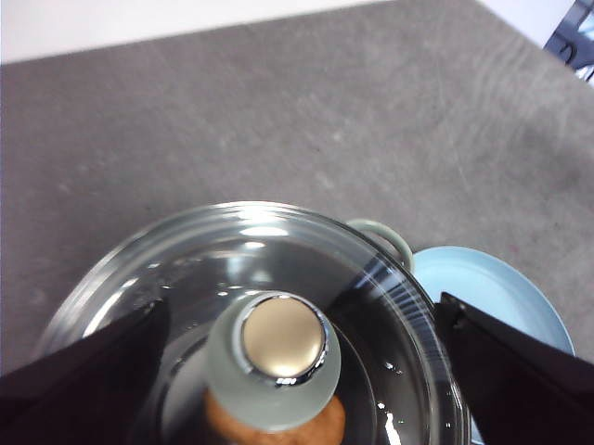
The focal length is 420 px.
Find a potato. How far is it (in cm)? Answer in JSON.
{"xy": [319, 427], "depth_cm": 26.2}
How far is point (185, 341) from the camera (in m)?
0.291
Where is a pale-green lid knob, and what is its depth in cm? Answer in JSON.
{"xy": [274, 357], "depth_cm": 19.5}
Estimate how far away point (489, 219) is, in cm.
54.4
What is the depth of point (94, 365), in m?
0.090
